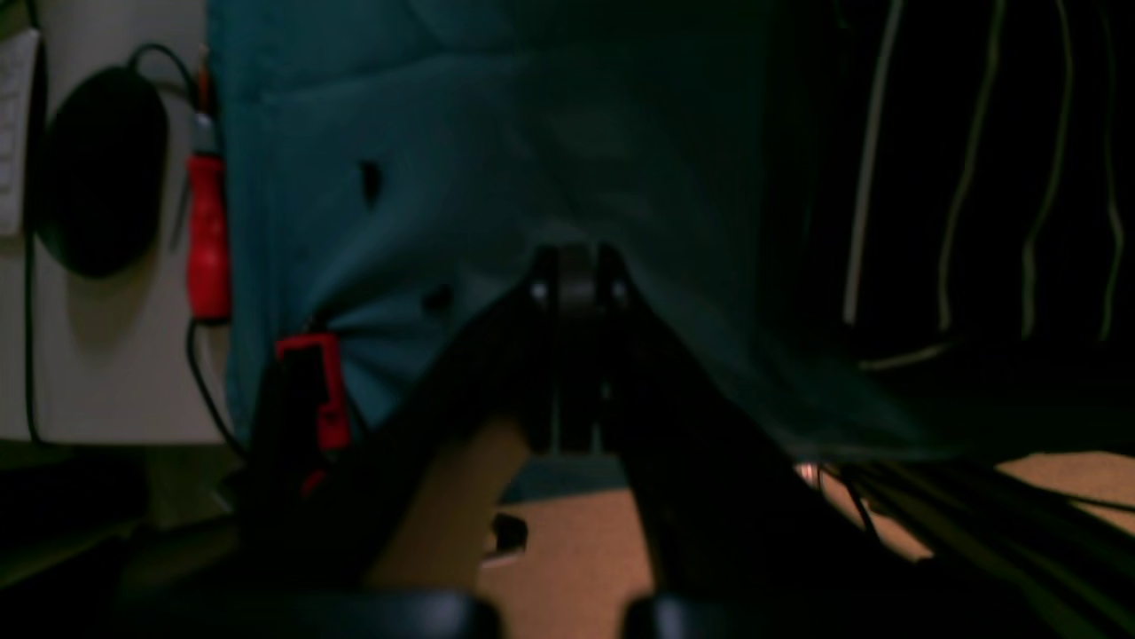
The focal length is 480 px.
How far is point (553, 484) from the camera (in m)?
0.209
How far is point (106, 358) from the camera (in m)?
0.257
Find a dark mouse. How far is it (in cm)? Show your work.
Position in the image: (100, 156)
Endpoints: (84, 275), (109, 68)
Size in pixels = √((109 - 84)² + (275 - 68)²) = 209 px
True size ≈ 10.3 cm
Distance from the camera = focal length × true size / size in pixels = 480 × 10.3 / 209 = 23.7 cm
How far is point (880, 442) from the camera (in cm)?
17.8
